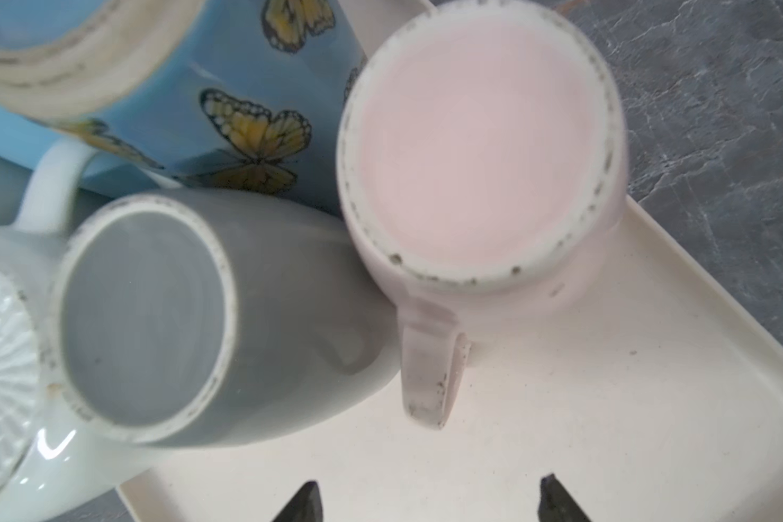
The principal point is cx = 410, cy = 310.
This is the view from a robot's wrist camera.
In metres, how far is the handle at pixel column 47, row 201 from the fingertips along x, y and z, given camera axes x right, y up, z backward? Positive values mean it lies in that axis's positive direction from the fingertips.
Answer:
-0.124, 0.081, -0.021
